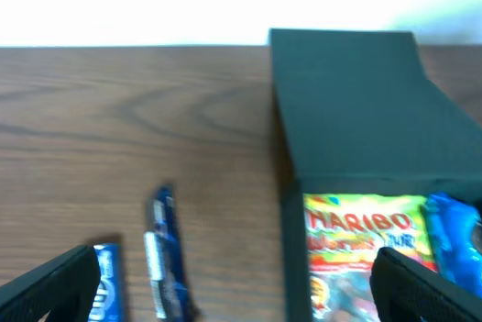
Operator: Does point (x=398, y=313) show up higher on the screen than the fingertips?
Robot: No.
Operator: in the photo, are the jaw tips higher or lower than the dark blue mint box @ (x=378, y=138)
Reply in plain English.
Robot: The jaw tips are lower in the photo.
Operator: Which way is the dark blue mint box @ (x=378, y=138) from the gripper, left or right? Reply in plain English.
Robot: For the dark blue mint box @ (x=378, y=138), it's right.
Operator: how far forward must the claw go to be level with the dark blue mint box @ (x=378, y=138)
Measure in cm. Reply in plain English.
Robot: 18.9 cm or so.
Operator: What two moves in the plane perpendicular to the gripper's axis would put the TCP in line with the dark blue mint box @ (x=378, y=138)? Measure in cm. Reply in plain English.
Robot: The in-plane displacement from the gripper axis to the dark blue mint box @ (x=378, y=138) amounts to 13.8 cm to the right and 3.5 cm down.
